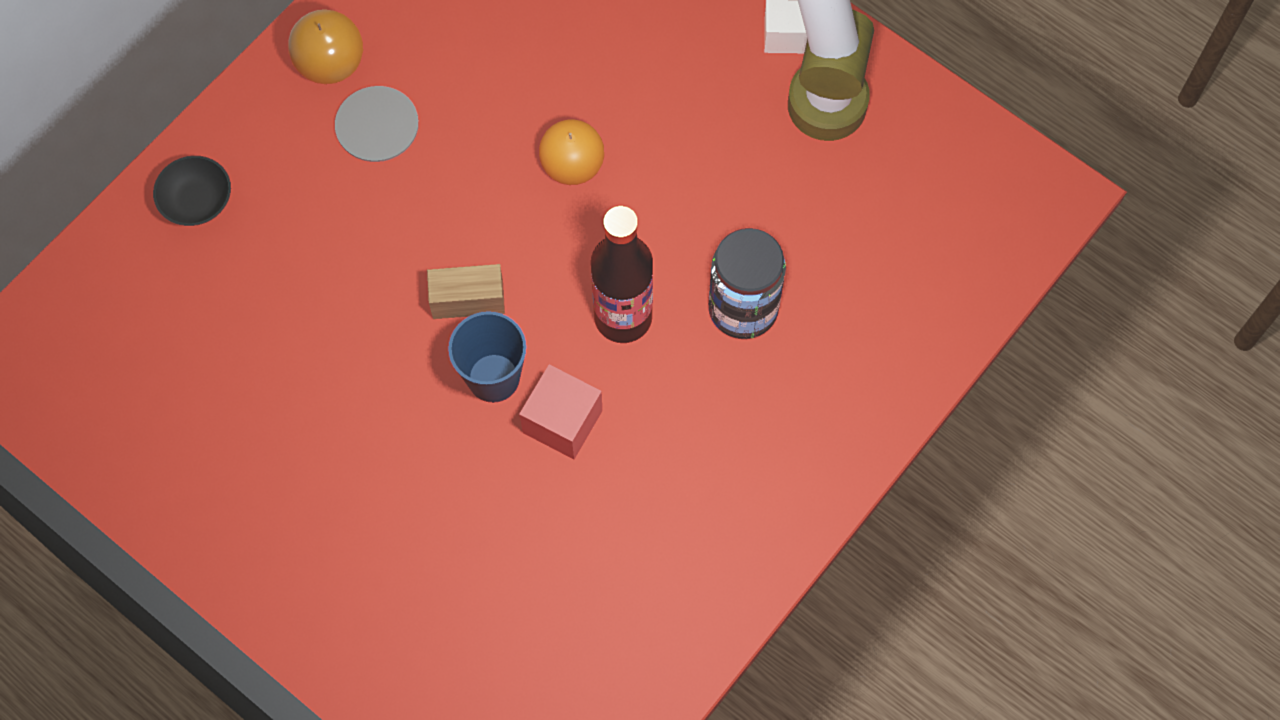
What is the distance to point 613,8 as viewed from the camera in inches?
83.27

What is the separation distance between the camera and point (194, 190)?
2.034 metres

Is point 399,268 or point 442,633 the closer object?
point 442,633

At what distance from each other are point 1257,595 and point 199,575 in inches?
55.77

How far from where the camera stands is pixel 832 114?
2030mm

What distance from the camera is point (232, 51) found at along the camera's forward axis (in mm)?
2672

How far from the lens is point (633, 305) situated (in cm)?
188.7

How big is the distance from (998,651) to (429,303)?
1000mm

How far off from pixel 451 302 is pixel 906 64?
561 mm

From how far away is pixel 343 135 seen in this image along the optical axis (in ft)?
6.747

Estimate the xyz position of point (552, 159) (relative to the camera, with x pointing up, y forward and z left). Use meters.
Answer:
(0.206, 1.992, 0.090)

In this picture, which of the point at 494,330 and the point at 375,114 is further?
the point at 375,114

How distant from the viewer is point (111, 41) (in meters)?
2.414

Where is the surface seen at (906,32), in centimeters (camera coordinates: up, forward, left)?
(48.3, 286.1, -39.3)

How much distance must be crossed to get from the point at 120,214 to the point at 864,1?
127.9 cm

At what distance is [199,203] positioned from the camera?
202.9cm

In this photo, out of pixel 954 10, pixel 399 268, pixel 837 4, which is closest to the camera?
pixel 837 4

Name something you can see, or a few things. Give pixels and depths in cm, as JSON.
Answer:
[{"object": "cup", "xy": [489, 355], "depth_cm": 196.8}, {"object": "block", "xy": [465, 291], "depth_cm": 194.8}]
